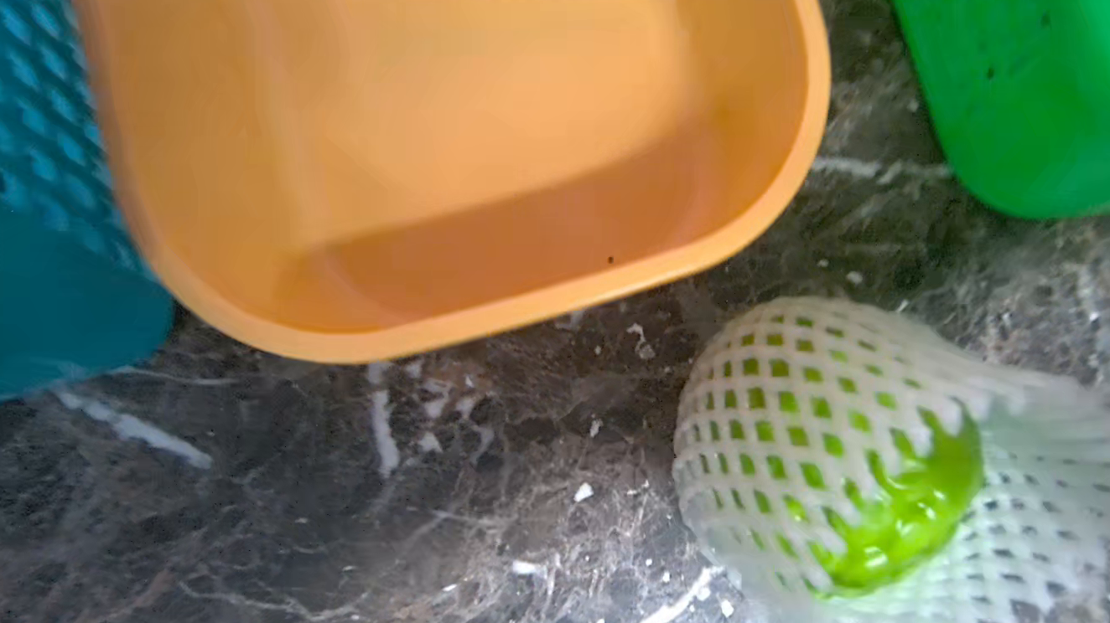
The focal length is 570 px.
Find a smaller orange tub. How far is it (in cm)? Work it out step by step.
Position in the image: (806, 128)
Edge pixels: (97, 116), (826, 116)
Apparent span = 826 - 97 = 729 px
Real span ≈ 15.8 cm
Depth = focal length · real span / apparent span = 570 · 15.8 / 729 = 12.4 cm
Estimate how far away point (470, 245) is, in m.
0.187
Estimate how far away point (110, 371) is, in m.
0.176
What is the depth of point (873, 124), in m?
0.208
